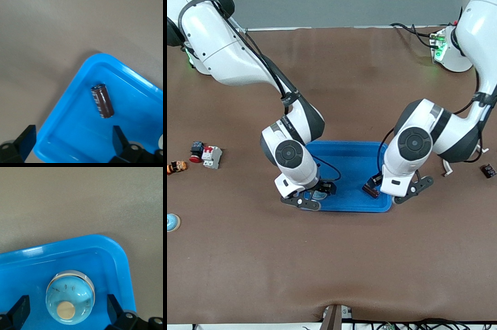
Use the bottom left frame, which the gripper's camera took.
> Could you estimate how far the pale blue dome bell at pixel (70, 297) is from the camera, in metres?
Depth: 0.14m.
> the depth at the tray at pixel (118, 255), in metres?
Depth: 0.14m.
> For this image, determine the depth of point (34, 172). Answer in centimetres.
It's roughly 16cm from the lens.
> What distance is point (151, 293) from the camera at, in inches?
It's about 7in away.
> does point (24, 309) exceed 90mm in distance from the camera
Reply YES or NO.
YES
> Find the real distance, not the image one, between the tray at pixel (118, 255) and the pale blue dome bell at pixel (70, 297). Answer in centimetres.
Estimated: 7cm.
